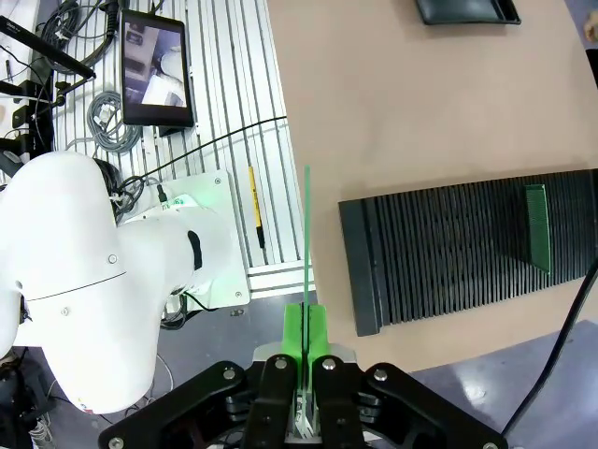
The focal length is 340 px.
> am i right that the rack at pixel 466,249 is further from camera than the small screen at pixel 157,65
No.
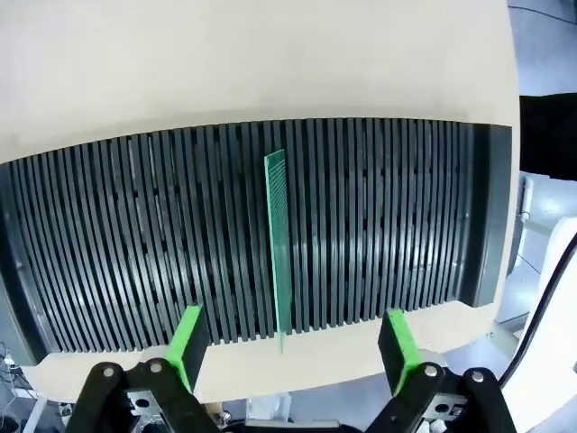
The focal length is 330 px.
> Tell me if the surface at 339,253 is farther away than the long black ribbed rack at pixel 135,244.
Yes.
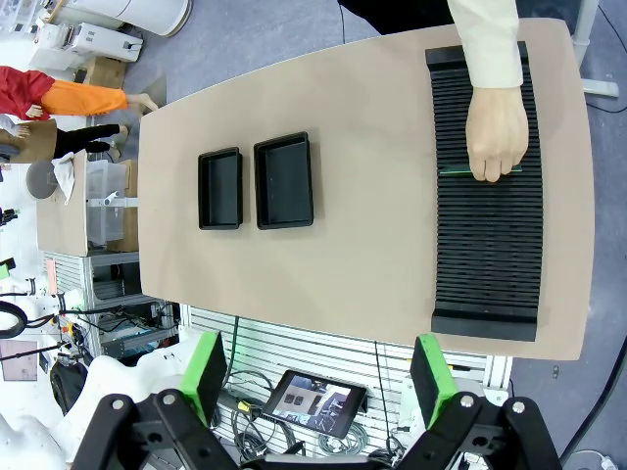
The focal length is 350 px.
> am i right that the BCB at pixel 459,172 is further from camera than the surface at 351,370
No.
